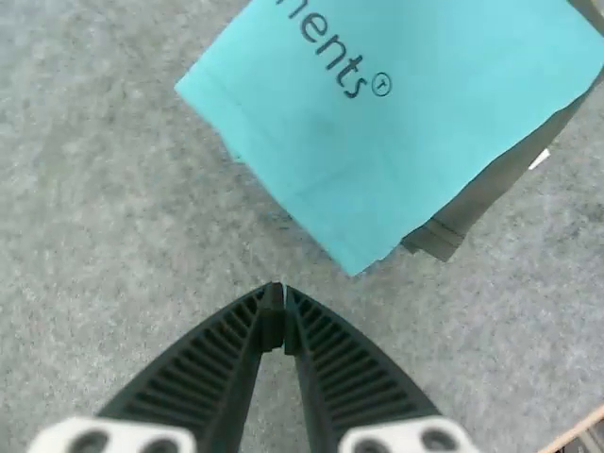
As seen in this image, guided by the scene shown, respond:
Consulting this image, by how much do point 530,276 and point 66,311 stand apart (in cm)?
29.9

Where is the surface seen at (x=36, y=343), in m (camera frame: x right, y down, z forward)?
(-0.180, 0.076, 0.278)

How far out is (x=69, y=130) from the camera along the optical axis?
0.280m

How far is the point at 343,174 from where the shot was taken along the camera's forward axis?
20.7 centimetres

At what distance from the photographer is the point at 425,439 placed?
0.245ft

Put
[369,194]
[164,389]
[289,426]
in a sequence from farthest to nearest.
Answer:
[289,426] → [369,194] → [164,389]

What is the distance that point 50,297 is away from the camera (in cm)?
27.8

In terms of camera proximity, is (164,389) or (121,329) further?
(121,329)

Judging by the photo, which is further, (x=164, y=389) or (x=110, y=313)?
(x=110, y=313)

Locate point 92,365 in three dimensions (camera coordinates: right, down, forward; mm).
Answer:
(-142, 90, 277)

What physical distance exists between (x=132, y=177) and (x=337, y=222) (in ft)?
0.486

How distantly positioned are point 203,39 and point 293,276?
0.541 ft

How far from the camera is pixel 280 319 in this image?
0.120 m

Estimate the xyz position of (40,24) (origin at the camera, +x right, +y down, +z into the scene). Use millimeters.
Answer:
(-180, -135, 282)

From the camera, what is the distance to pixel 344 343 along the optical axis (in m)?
0.103

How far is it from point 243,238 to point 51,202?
0.128 metres

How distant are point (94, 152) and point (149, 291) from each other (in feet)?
0.319

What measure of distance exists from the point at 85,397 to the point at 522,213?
0.998 ft

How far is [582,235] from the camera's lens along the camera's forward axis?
26.9 cm

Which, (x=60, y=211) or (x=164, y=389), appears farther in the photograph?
(x=60, y=211)

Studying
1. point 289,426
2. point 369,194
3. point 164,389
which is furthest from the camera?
point 289,426

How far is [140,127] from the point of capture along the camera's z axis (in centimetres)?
27.8

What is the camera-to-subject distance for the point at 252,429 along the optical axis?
0.268 meters
